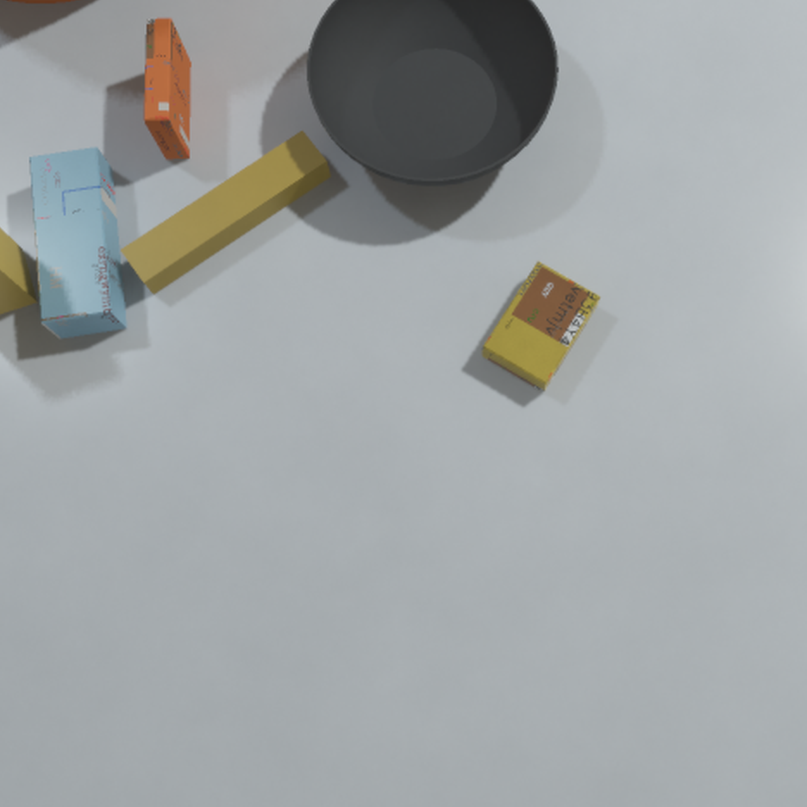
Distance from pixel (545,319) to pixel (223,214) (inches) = 7
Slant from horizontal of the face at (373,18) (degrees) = 47
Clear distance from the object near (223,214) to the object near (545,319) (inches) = 5
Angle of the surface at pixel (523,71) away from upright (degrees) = 48
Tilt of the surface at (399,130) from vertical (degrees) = 90
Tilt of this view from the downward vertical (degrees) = 15
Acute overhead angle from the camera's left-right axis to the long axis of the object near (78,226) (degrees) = 81
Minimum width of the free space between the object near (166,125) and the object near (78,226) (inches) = 1
